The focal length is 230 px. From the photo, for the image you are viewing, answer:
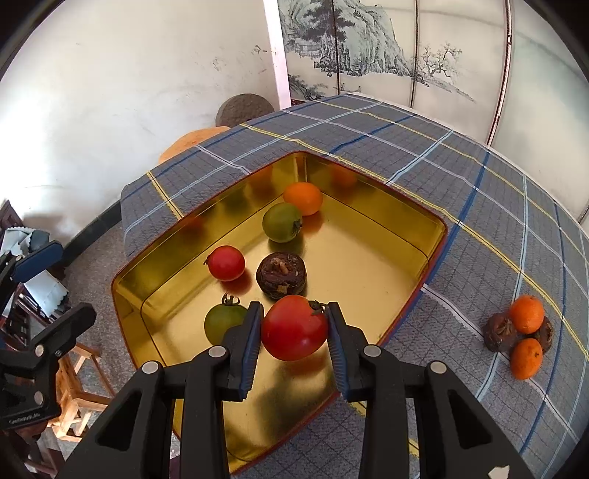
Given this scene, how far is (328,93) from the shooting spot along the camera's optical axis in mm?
1197

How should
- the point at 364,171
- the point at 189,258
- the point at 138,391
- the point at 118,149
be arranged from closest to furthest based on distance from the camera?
the point at 138,391 → the point at 189,258 → the point at 364,171 → the point at 118,149

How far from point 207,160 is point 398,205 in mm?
307

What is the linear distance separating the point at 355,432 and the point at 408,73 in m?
1.26

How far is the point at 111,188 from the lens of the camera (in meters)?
1.14

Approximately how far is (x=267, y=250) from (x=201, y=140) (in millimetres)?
808

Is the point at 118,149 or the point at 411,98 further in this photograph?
the point at 118,149

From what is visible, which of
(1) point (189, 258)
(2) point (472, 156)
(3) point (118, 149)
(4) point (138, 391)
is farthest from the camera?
(3) point (118, 149)

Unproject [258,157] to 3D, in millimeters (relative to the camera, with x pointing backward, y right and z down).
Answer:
(-320, -53, -140)

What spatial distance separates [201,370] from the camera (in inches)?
2.53

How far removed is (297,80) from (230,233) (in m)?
1.61

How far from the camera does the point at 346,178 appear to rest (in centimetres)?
20.8

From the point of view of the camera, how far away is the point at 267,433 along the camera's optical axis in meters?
0.12

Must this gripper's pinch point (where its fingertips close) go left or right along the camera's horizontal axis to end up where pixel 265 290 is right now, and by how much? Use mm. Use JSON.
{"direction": "left", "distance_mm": 22}

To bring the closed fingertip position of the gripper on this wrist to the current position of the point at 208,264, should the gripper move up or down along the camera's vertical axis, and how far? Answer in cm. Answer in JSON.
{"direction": "up", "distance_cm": 2.5}

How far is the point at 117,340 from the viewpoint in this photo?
76.7 cm

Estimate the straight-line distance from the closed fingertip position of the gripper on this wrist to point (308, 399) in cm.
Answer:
6.7

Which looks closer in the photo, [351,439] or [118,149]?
[351,439]

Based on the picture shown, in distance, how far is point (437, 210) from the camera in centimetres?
22.4

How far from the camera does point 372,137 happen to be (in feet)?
1.12

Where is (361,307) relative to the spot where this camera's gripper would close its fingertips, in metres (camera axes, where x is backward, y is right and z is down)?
(-0.040, 0.053, 0.009)

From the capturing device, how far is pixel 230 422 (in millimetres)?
122

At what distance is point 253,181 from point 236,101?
1.46 metres

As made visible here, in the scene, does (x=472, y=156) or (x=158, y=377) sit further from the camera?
(x=472, y=156)

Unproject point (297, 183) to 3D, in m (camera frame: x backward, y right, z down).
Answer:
(-0.218, 0.004, -0.065)

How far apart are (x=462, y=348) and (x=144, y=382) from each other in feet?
0.67

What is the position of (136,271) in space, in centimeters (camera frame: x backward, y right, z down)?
(-16.3, -13.7, 1.9)
